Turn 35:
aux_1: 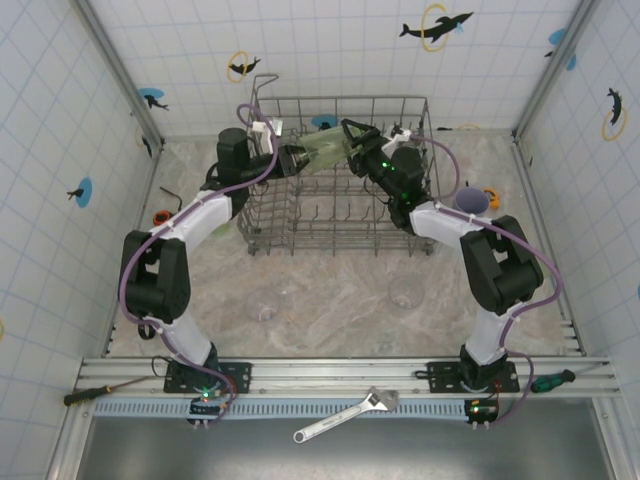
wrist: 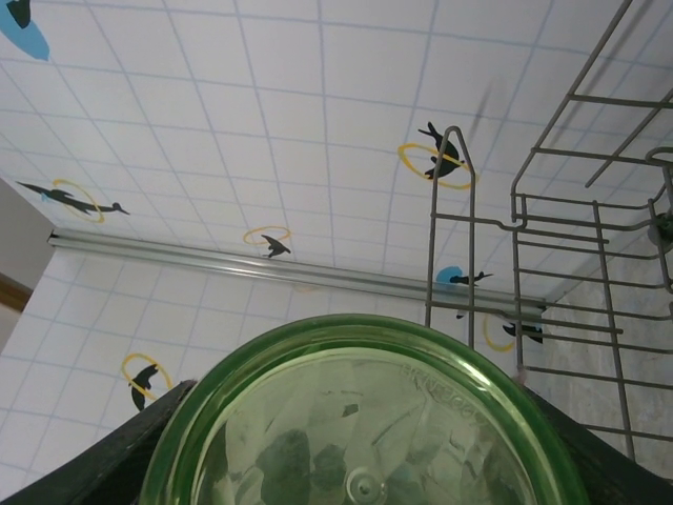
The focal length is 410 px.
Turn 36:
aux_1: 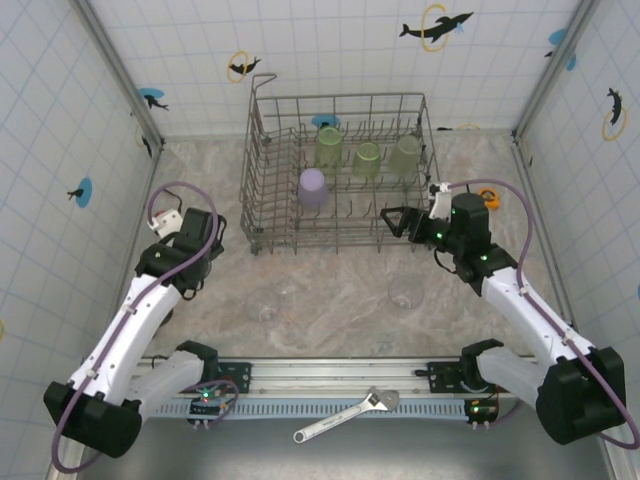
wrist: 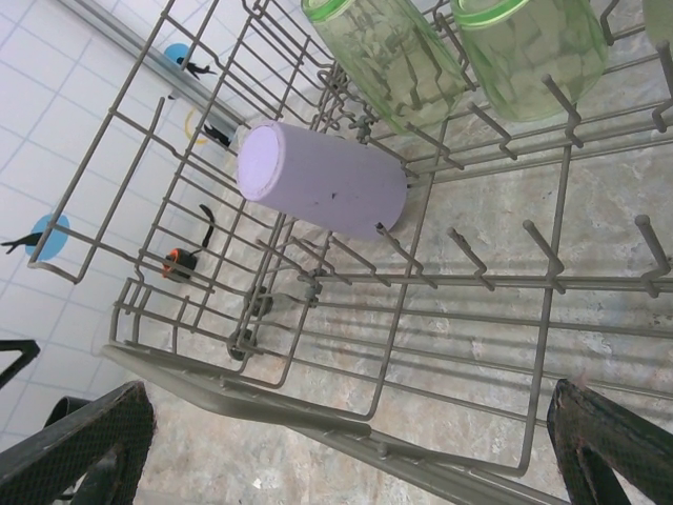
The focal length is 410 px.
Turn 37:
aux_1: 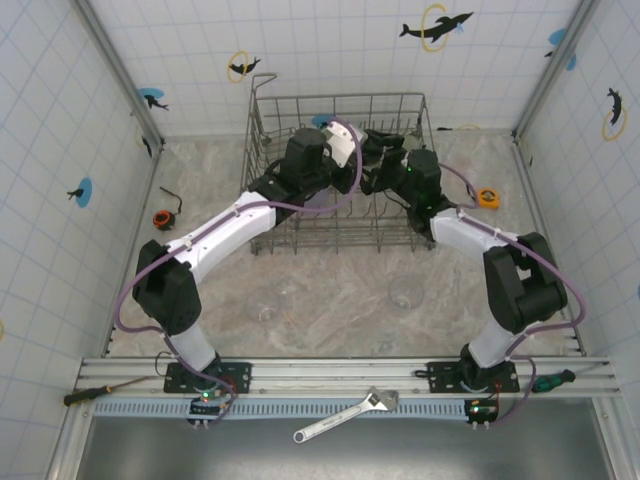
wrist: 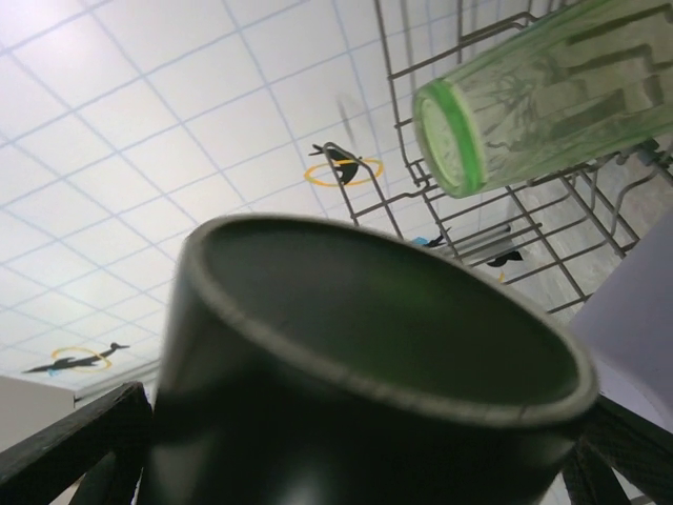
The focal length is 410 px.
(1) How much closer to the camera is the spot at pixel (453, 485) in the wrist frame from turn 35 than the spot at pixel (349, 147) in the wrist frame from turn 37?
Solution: 433 millimetres
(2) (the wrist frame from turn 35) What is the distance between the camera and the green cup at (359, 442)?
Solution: ~72 millimetres
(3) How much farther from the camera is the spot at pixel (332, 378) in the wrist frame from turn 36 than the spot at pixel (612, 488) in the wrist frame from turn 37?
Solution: 299 millimetres
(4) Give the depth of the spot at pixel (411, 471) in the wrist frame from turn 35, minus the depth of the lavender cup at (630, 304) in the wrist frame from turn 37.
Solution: -103 millimetres
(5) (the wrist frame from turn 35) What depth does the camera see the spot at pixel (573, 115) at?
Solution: ~389 millimetres
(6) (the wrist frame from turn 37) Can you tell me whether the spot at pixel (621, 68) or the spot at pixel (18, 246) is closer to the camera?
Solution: The spot at pixel (621, 68)
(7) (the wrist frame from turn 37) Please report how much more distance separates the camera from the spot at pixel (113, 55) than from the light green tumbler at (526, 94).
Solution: ~160 millimetres
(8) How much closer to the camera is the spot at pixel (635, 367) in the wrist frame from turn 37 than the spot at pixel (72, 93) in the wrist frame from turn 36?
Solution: 538 millimetres
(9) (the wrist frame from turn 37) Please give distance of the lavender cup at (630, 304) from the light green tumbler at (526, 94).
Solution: ~100 millimetres
